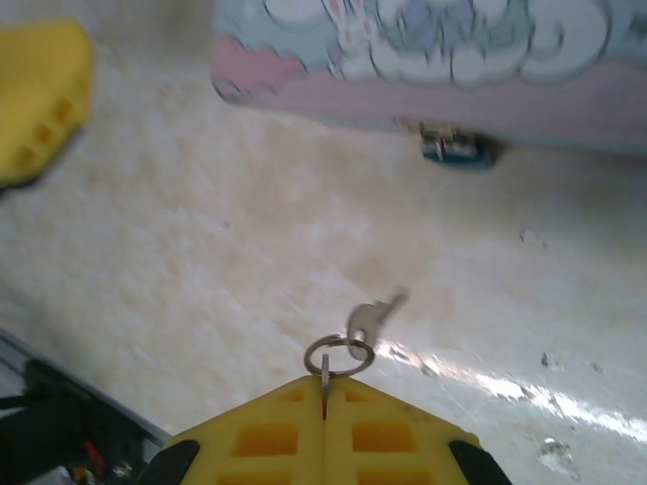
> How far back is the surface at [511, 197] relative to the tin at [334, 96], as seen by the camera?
4.3 centimeters
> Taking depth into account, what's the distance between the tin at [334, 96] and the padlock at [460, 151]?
5.1 centimeters
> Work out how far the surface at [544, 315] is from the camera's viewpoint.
16.8 centimeters
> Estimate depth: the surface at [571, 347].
16.4 centimeters
